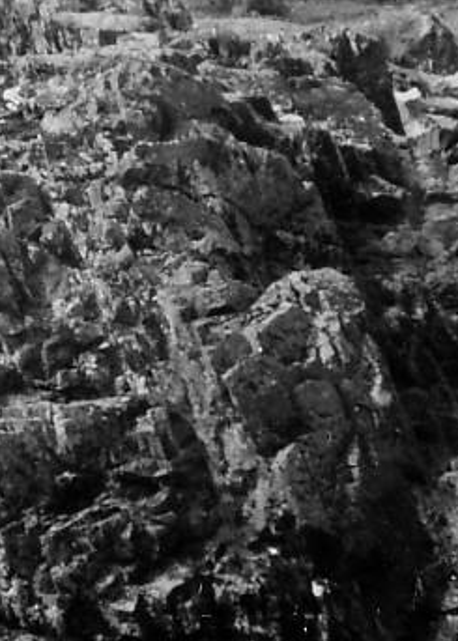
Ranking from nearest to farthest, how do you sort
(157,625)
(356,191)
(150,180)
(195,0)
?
(157,625)
(150,180)
(356,191)
(195,0)

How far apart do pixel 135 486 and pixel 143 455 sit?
0.30 metres

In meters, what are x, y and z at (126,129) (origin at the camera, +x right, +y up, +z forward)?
(-1.10, 2.02, 11.50)

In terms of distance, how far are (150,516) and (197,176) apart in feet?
12.6

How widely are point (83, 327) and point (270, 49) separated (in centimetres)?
671

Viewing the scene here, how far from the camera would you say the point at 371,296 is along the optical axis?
37.0 feet

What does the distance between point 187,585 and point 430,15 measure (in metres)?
13.5

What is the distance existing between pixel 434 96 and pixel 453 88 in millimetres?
338

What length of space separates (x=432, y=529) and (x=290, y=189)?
13.9ft

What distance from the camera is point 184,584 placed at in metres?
8.84

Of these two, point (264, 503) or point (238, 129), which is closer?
point (264, 503)

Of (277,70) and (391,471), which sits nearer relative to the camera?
(391,471)

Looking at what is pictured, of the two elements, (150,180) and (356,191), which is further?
(356,191)

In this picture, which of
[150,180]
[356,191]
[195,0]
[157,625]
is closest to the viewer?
[157,625]

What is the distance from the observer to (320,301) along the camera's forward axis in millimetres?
10062

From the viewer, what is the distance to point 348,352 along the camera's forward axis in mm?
9864

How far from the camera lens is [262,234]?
11.3 meters

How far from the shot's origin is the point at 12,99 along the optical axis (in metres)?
12.3

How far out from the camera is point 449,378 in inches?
435

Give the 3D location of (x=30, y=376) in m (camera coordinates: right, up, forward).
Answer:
(-1.85, -0.54, 9.81)

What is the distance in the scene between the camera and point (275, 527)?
29.8 ft

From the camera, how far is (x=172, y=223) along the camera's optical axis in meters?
10.8

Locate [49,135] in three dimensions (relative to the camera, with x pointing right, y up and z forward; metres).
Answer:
(-1.94, 1.98, 11.62)
